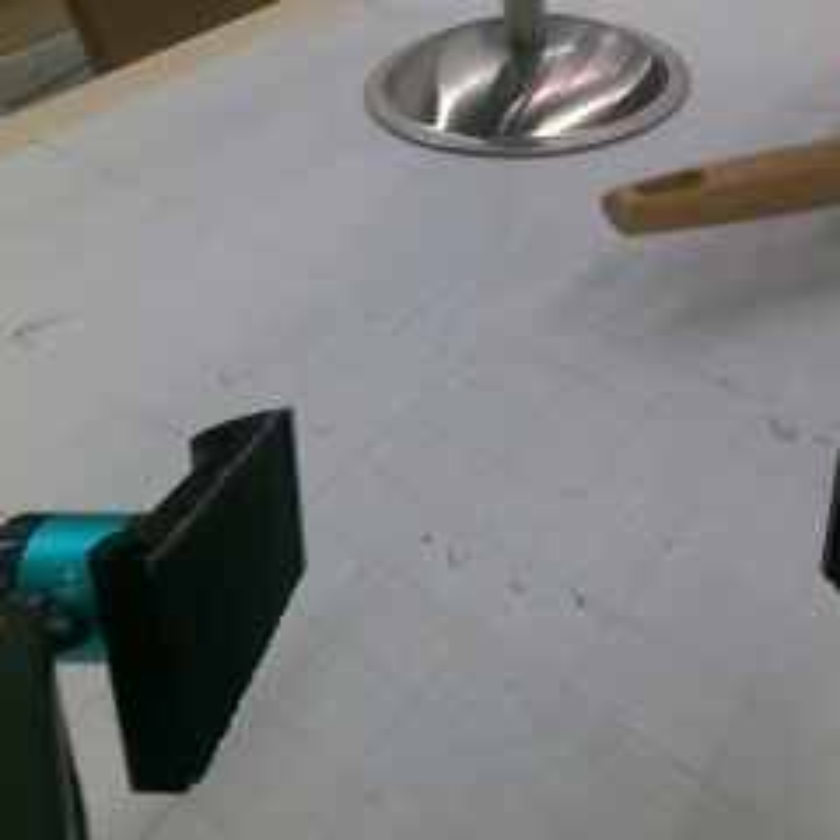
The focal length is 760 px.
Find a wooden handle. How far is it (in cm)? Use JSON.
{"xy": [796, 180], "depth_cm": 23.0}
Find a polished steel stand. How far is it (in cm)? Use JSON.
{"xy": [533, 82], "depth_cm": 33.7}
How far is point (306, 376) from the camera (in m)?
0.225
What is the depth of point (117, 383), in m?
0.227
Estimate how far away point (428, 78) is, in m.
0.350
